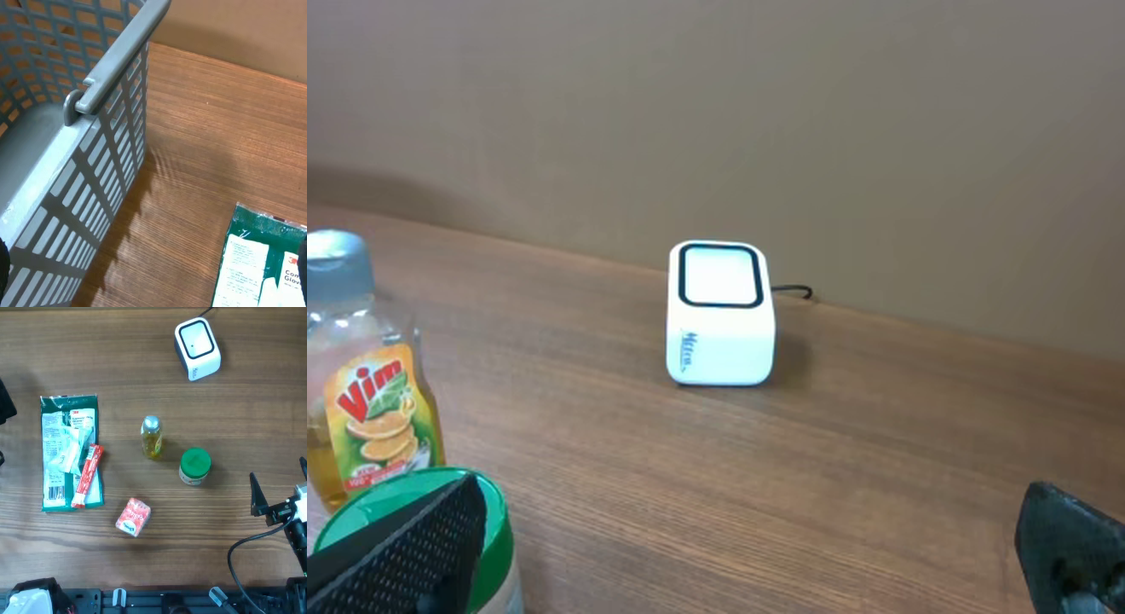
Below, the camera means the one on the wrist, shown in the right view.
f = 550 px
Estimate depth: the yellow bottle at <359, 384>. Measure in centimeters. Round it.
28 cm or so.
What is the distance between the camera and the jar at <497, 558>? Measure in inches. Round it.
The jar at <497, 558> sits about 9 in away.
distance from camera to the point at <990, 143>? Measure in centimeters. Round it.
The depth is 51 cm.
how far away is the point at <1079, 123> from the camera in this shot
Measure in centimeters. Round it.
The camera is 48 cm from the point at <1079, 123>.
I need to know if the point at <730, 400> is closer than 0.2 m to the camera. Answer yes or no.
No
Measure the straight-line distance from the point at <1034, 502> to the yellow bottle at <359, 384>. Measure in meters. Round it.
It comes to 0.30 m.
